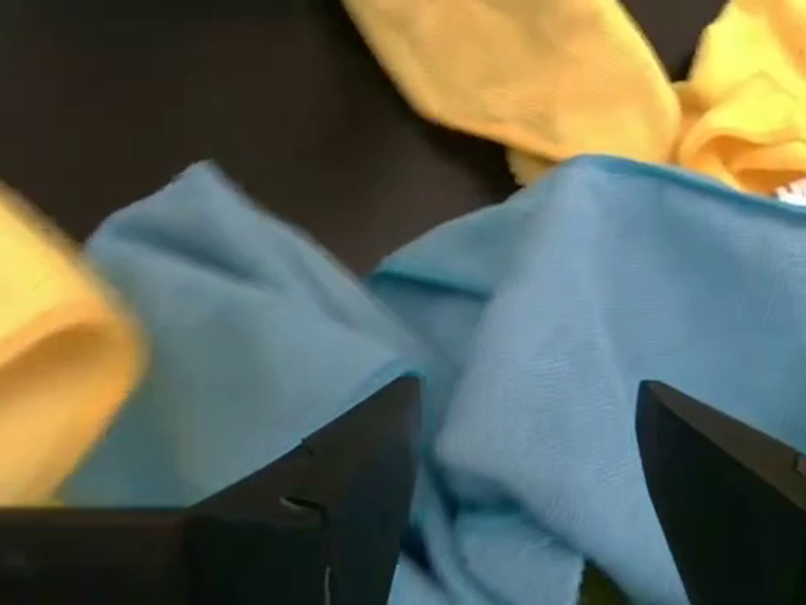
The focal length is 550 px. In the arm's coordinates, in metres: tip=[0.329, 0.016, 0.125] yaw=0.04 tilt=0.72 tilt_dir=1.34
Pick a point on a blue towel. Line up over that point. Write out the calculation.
Blue towel: pixel (635, 276)
Where the gripper would land: (487, 422)
Gap right in the image ~ 0.051 m
Gap up in the image ~ 0.049 m
Image right, in the arm's axes = (cos(yaw), sin(yaw)) = (cos(0.04), sin(0.04)) = (0.999, 0.040)
Image up, in the arm's axes = (-sin(yaw), cos(yaw)) = (-0.040, 0.999)
Move = gap right * image right + gap up * image up = 0.051 * (0.999, 0.040) + 0.049 * (-0.040, 0.999) = (0.049, 0.051) m
Target = tip + move = (0.329, 0.016) + (0.049, 0.051) = (0.378, 0.067) m
Distance to move = sqrt(0.049**2 + 0.051**2) = 0.071 m
Lined up before moving (within 0.02 m)? 0.071 >= 0.02, so no
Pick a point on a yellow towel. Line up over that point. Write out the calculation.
Yellow towel: pixel (41, 352)
Where the gripper would land: (487, 422)
Gap right in the image ~ -0.094 m
Gap up in the image ~ 0.007 m
Image right, in the arm's axes = (cos(yaw), sin(yaw)) = (cos(0.04), sin(0.04)) = (0.999, 0.040)
Image up, in the arm's axes = (-sin(yaw), cos(yaw)) = (-0.040, 0.999)
Move = gap right * image right + gap up * image up = -0.094 * (0.999, 0.040) + 0.007 * (-0.040, 0.999) = (-0.094, 0.003) m
Target = tip + move = (0.329, 0.016) + (-0.094, 0.003) = (0.235, 0.019) m
Distance to move = sqrt((-0.094)**2 + 0.003**2) = 0.094 m
Lined up before moving (within 0.02 m)? 0.094 >= 0.02, so no
